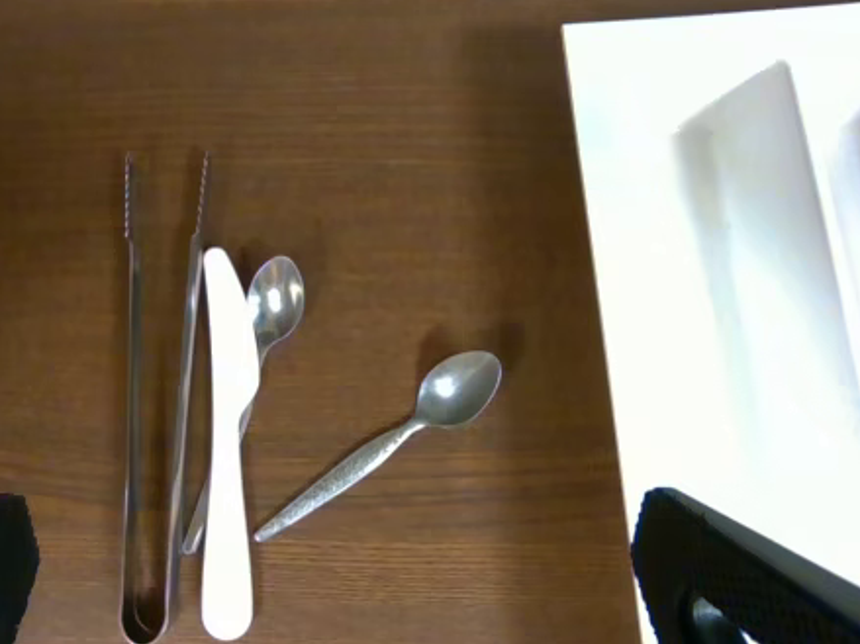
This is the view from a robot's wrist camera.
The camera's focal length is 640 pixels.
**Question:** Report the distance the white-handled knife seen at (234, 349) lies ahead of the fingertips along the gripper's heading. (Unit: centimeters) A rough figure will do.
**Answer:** 19 centimeters

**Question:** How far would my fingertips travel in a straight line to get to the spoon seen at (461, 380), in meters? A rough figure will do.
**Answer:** 0.19 meters

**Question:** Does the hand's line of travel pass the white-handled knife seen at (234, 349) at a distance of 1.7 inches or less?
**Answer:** No

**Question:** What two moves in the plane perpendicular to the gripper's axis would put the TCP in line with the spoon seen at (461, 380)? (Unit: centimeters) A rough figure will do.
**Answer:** 5 centimeters right, 8 centimeters down

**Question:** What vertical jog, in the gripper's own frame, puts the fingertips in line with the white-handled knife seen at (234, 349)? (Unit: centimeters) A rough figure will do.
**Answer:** 8 centimeters down

